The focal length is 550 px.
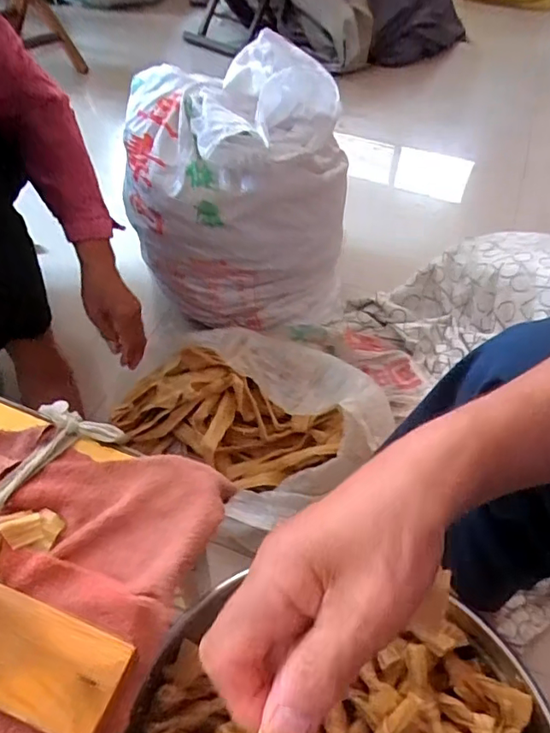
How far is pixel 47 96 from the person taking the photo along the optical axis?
0.679m

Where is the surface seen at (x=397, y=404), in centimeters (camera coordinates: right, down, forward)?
(17.2, 5.3, 77.6)

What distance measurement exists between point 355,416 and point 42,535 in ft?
1.479

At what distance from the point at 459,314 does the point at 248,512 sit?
0.476 metres

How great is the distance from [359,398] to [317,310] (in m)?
0.295

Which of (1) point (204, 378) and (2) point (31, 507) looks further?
(1) point (204, 378)

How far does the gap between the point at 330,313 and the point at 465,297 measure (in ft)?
0.770

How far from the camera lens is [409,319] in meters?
0.933

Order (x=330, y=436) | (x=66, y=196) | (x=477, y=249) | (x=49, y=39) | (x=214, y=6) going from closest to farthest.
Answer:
(x=66, y=196), (x=330, y=436), (x=477, y=249), (x=49, y=39), (x=214, y=6)

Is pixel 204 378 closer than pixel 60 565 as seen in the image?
No

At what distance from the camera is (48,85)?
0.690 meters

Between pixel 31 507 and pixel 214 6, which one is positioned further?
pixel 214 6

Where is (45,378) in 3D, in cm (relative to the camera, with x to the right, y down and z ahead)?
(-34.2, 1.8, 82.5)

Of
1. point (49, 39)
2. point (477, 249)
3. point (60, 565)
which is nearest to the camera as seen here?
point (60, 565)

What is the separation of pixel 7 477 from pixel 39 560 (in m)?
0.056

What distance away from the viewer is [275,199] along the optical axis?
0.793 metres

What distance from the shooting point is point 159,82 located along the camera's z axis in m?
0.819

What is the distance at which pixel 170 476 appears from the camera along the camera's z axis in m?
0.347

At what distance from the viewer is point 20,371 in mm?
814

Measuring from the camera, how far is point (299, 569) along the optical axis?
0.220 m

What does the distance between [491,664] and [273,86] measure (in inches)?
27.85

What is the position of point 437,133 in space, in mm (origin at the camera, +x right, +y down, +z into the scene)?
(738, -1055, 2506)

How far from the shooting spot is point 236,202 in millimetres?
770
